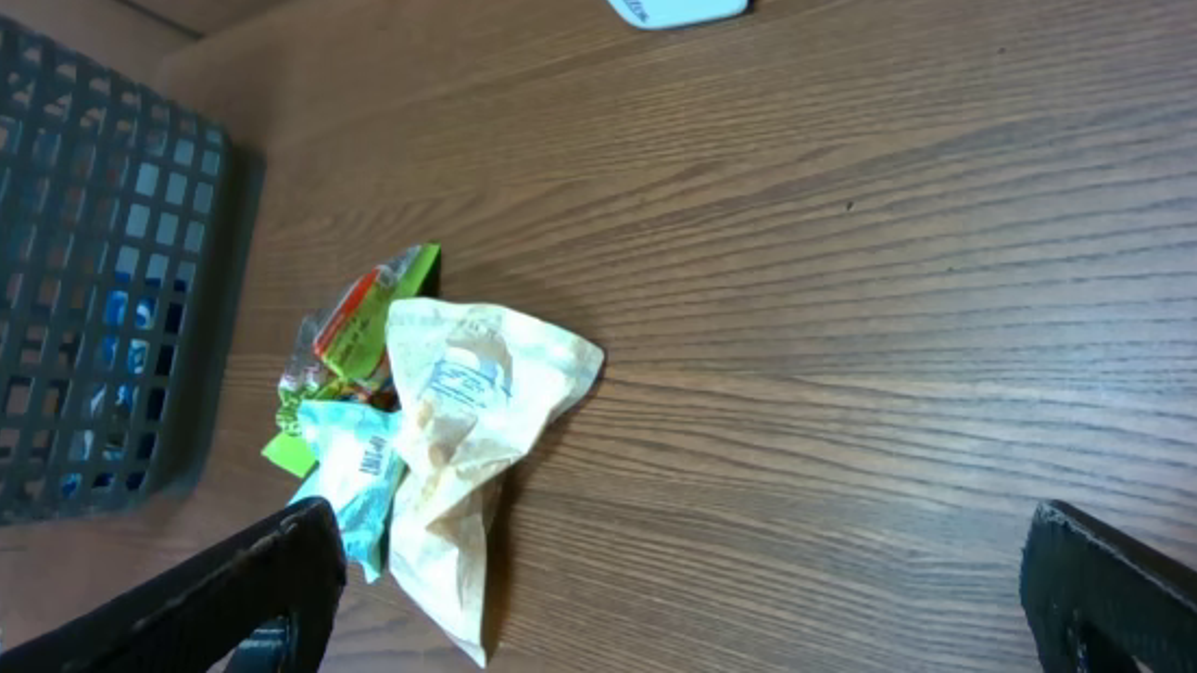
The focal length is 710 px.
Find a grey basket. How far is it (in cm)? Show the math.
Pixel: (122, 181)
Edge pixels: (123, 79), (123, 509)
Size in pixels = 509 − 79 = 430 px
Real size ≈ 35.5 cm
Distance from the camera = focal length × real size ÷ size in pixels = 710 × 35.5 ÷ 430 = 58.6 cm
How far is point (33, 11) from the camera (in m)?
0.811
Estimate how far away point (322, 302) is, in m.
0.580
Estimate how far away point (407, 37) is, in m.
0.605
